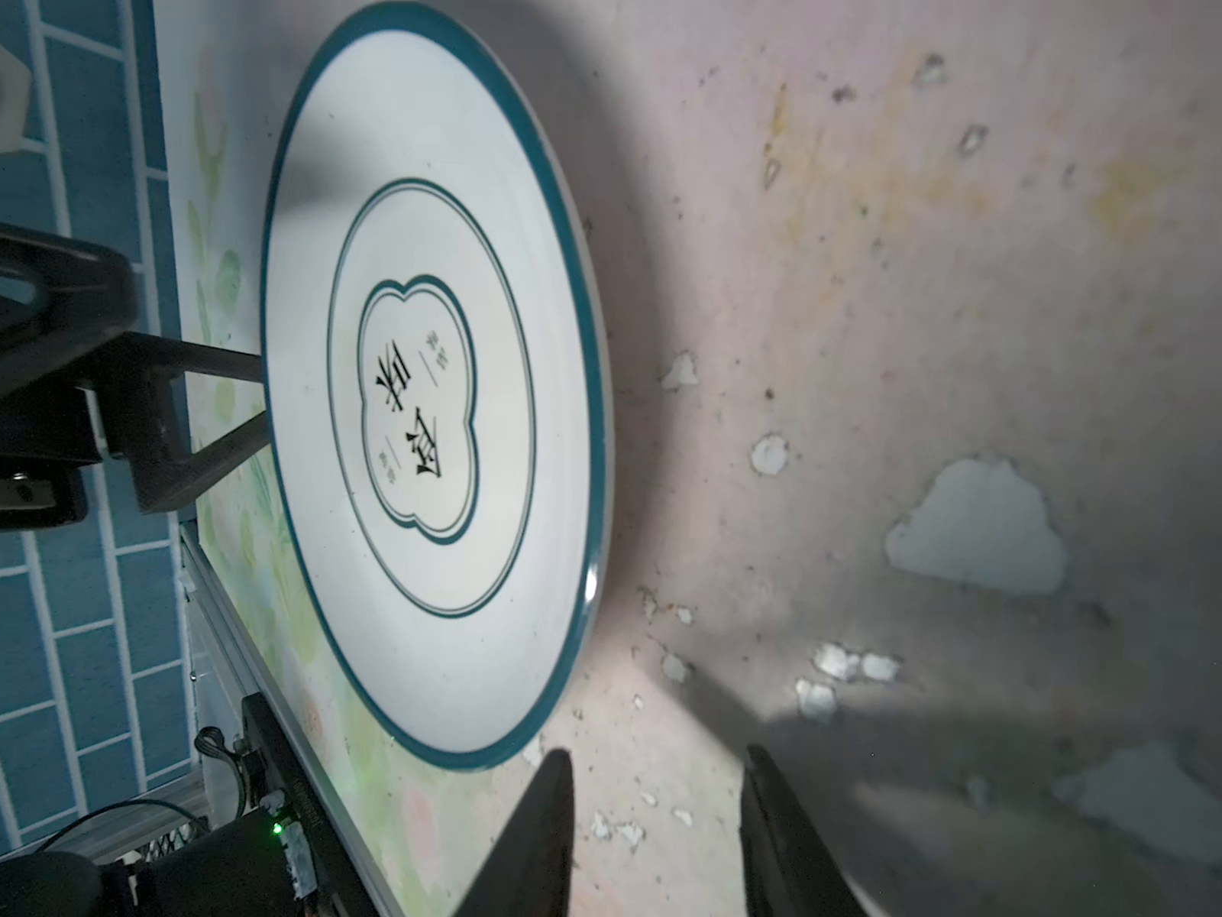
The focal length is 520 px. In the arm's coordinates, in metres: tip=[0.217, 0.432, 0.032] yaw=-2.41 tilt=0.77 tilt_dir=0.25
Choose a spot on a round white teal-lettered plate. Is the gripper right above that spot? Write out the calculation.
Round white teal-lettered plate: pixel (434, 335)
Spot straight below the gripper: (691, 726)
Error right in the picture ~ -0.078 m
Error up in the picture ~ 0.078 m
Picture right, in the arm's axes = (cos(yaw), sin(yaw)) = (cos(-2.41), sin(-2.41)) = (-0.744, -0.668)
Picture up, in the arm's axes = (-sin(yaw), cos(yaw)) = (0.668, -0.744)
Move = error right * picture right + error up * picture up = -0.078 * (-0.744, -0.668) + 0.078 * (0.668, -0.744) = (0.110, -0.006) m
New position = tip + move = (0.217, 0.432) + (0.110, -0.006) = (0.327, 0.426) m
Distance to move = sqrt(0.110**2 + (-0.006)**2) = 0.110 m
Lined up (within 0.02 m)? 0.110 >= 0.02, so no
